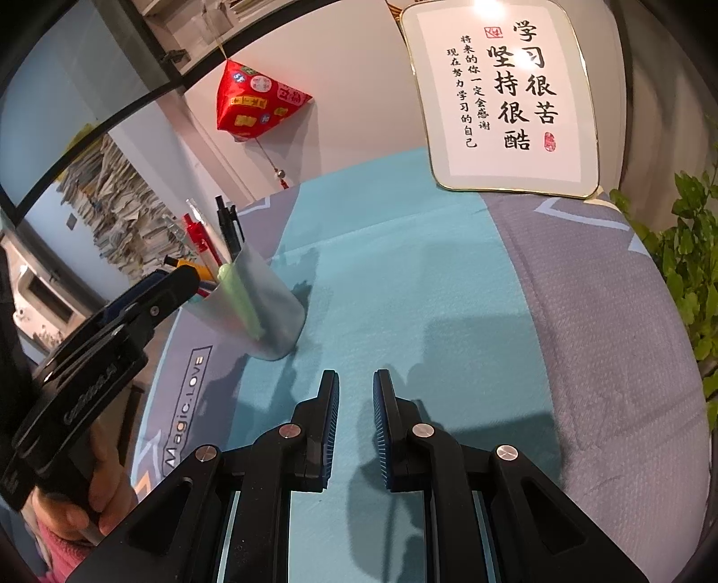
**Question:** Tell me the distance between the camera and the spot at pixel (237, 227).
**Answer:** Roughly 18 cm from the viewpoint.

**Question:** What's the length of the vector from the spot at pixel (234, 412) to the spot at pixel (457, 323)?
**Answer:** Around 20 cm.

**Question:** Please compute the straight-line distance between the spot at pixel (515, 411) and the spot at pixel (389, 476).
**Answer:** Just about 12 cm.

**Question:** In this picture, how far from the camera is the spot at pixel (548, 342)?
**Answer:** Somewhere near 16 cm.

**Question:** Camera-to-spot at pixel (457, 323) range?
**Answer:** It's roughly 19 cm from the lens.

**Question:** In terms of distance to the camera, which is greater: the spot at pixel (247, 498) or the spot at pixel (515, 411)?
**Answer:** the spot at pixel (515, 411)

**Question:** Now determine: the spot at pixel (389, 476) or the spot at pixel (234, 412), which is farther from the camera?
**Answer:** I'd go with the spot at pixel (234, 412).

